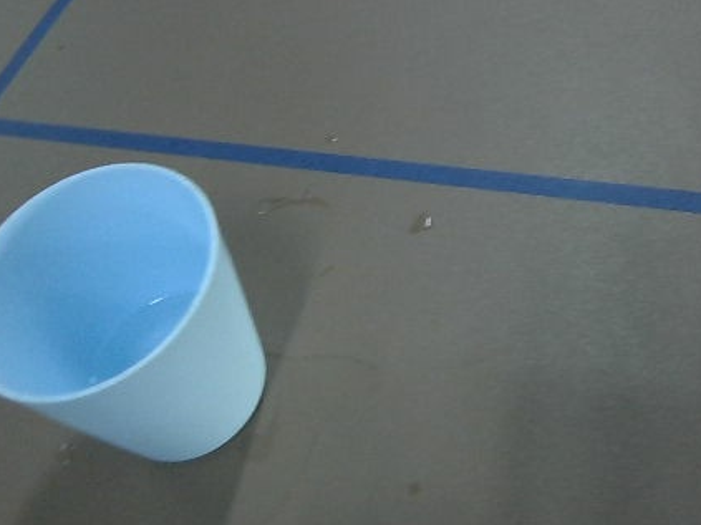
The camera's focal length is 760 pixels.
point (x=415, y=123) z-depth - 338 millimetres
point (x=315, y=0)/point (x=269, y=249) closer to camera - point (x=269, y=249)
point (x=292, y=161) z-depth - 341 millimetres
